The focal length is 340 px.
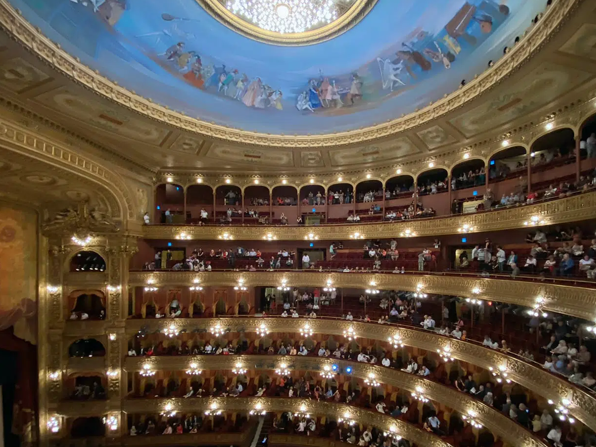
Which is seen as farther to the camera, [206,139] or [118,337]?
[118,337]

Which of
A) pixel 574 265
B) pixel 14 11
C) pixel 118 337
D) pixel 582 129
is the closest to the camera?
pixel 14 11

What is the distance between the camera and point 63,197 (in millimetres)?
18935

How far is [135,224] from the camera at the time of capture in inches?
819

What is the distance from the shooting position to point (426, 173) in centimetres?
2113

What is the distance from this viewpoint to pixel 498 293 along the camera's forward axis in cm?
1295

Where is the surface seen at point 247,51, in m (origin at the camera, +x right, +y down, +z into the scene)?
(-2.25, -7.79, 15.48)

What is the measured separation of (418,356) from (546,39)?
52.8 feet

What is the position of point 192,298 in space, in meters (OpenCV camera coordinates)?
(-6.96, 5.01, 23.15)

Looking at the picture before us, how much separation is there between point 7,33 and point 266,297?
19.2 meters

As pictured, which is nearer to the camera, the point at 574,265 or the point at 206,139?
the point at 574,265

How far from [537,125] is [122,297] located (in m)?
22.9

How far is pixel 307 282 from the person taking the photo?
67.6 ft

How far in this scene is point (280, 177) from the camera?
913 inches

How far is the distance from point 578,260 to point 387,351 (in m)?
12.0

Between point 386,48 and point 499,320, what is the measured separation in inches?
532

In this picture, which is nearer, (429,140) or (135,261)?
(429,140)

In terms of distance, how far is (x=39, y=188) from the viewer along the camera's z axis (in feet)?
56.4

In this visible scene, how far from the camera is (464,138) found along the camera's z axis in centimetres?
1592

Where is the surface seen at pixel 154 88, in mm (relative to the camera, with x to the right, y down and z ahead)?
(-6067, -5730, 14787)

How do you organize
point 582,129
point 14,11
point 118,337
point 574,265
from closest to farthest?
point 14,11
point 574,265
point 582,129
point 118,337

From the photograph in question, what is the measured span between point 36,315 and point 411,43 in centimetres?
2328

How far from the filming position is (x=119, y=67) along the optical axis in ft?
44.0
